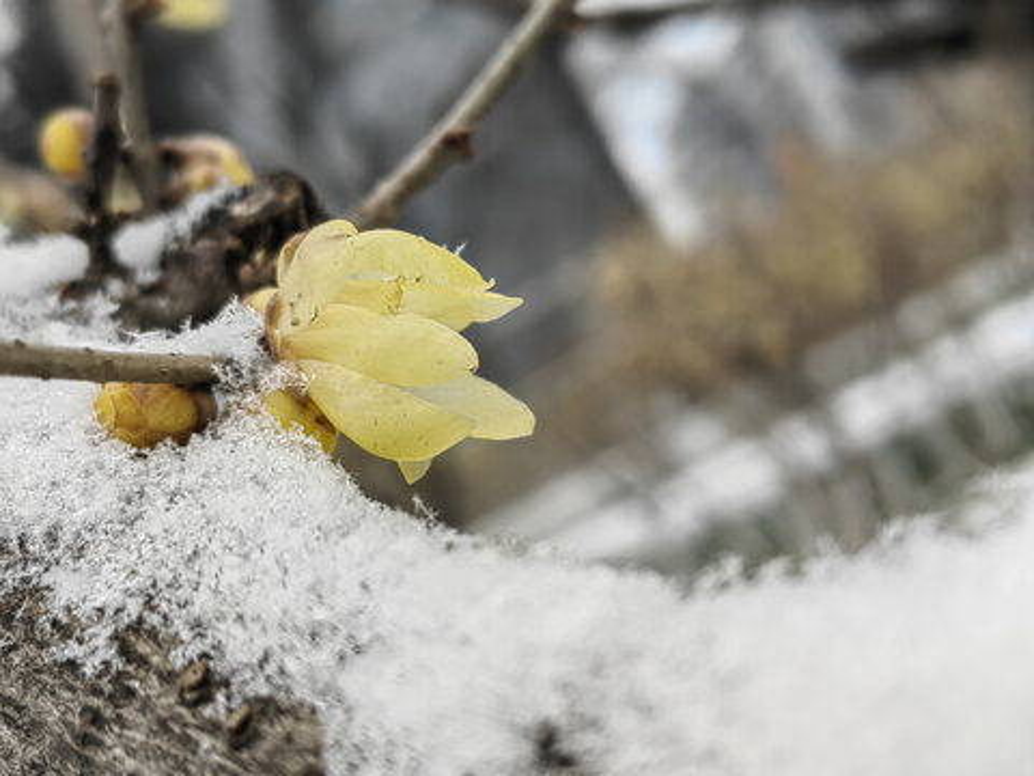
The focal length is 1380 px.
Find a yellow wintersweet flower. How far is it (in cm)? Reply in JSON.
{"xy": [390, 341], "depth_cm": 11.0}
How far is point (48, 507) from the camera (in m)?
0.11
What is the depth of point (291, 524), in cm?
10.1
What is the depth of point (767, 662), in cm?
9.4
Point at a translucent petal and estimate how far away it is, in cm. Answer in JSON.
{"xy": [384, 345], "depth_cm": 11.0}
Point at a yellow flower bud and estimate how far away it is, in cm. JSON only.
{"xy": [147, 412], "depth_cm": 10.9}
